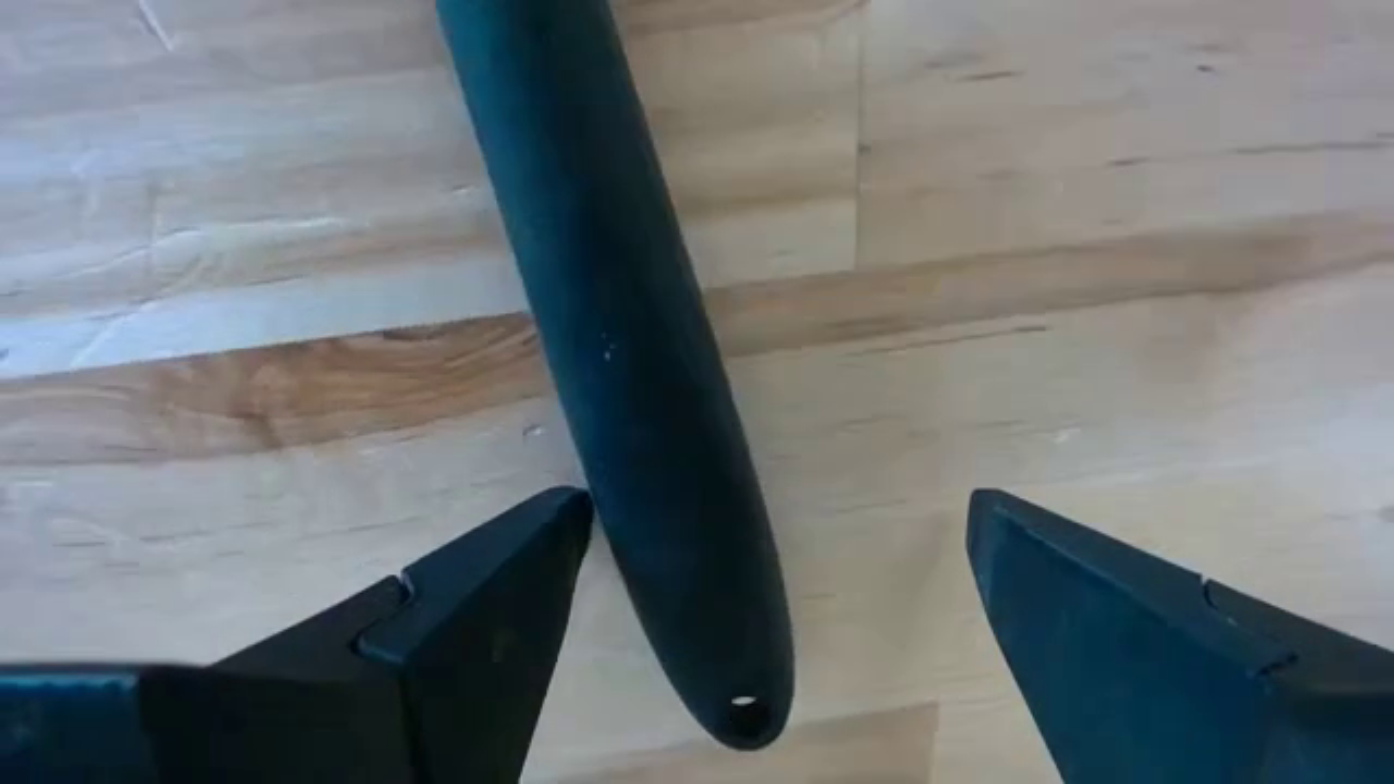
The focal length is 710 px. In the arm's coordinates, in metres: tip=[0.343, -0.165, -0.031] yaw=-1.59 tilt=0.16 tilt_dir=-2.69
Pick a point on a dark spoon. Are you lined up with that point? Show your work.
Dark spoon: at (634, 371)
Going straight down, the gripper lands at: (766, 522)
Error right in the image: about -0.019 m
Error up in the image: about 0.030 m
Image right, in the arm's axes = (cos(yaw), sin(yaw)) = (cos(-1.59), sin(-1.59)) = (-0.019, -1.000)
Image up, in the arm's axes = (-sin(yaw), cos(yaw)) = (1.000, -0.019)
Move = error right * image right + error up * image up = -0.019 * (-0.019, -1.000) + 0.030 * (1.000, -0.019) = (0.030, 0.018) m
Goal = tip + move = (0.343, -0.165) + (0.030, 0.018) = (0.373, -0.147) m
Length of the move = sqrt(0.030^2 + 0.018^2) = 0.035 m
Lined up (within 0.02 m)? 0.035 >= 0.02, so no
